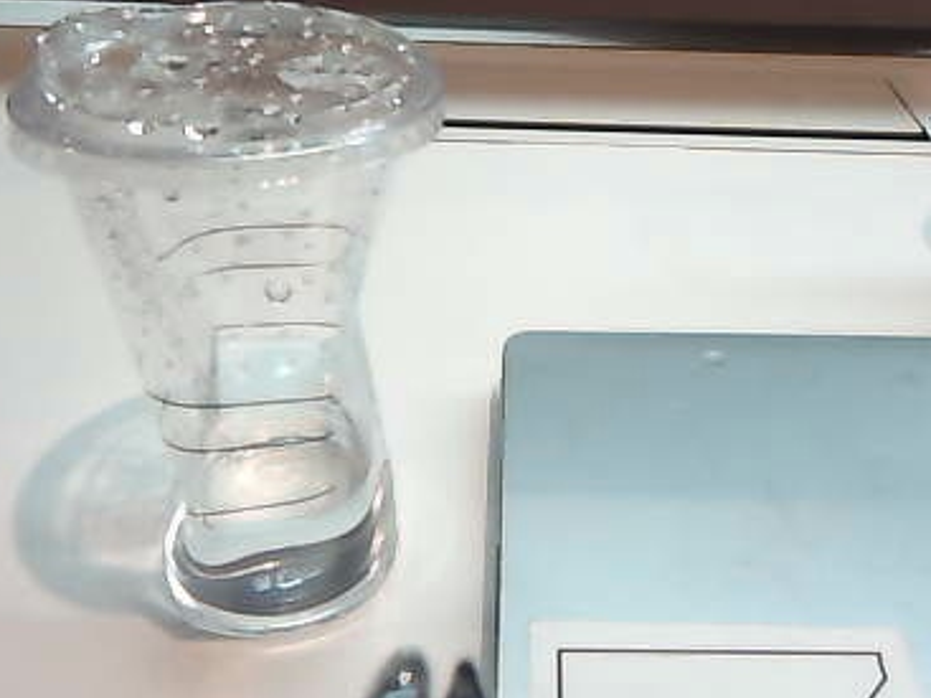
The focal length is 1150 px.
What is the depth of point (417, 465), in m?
0.367
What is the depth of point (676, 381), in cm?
37.9
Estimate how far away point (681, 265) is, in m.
0.490
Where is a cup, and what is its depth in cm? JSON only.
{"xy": [227, 135], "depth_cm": 22.9}
